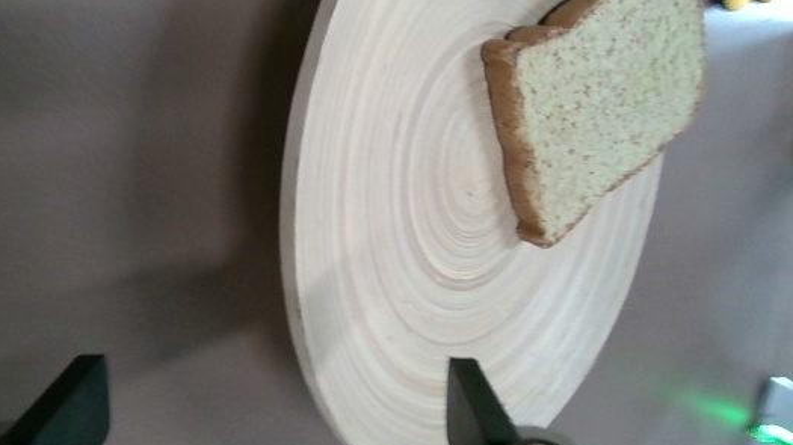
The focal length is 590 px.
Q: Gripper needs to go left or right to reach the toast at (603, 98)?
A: right
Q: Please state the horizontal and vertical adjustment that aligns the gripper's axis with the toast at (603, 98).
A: right 16.1 centimeters and up 8.8 centimeters
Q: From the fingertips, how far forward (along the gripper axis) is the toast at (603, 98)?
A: about 14.9 centimeters
